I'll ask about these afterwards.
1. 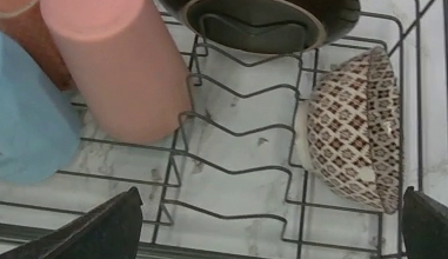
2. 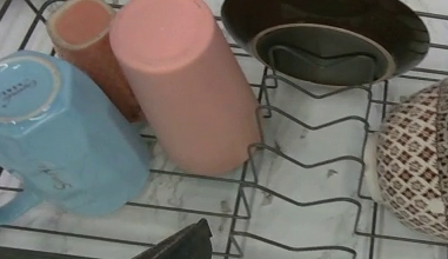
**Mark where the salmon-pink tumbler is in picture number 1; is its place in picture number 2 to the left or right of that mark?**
right

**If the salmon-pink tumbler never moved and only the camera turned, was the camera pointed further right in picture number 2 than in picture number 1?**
no

